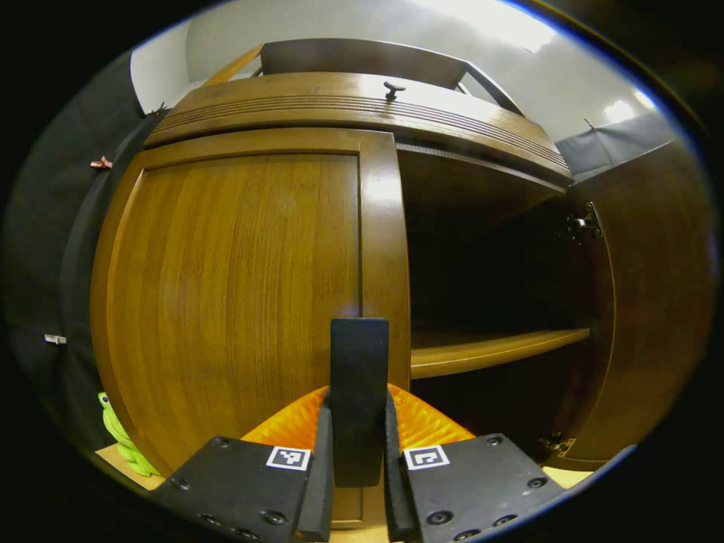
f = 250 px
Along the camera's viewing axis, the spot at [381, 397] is 4.2 in out.
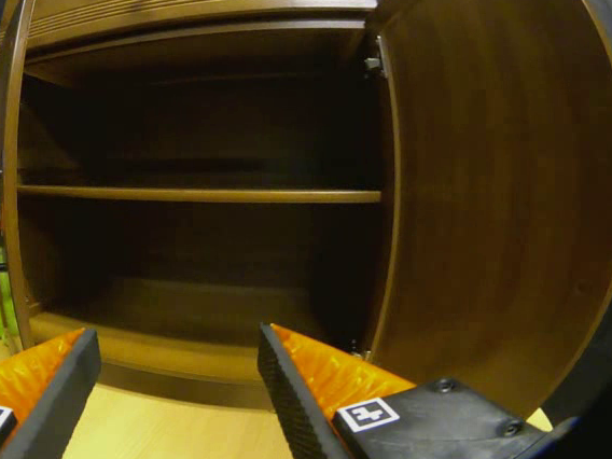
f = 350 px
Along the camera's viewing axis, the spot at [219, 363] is 18.1 in out.
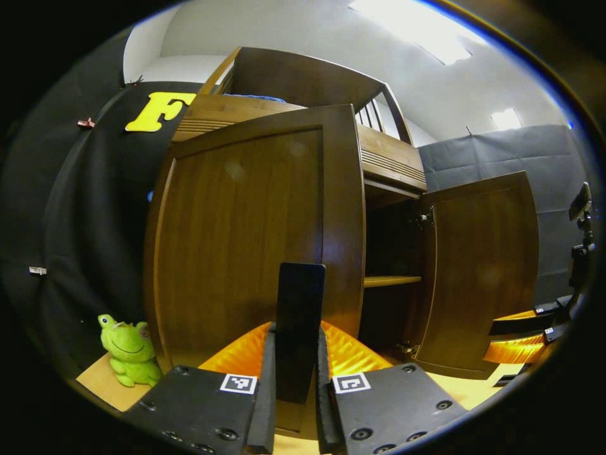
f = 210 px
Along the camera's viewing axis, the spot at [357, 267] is 5.9 in out.
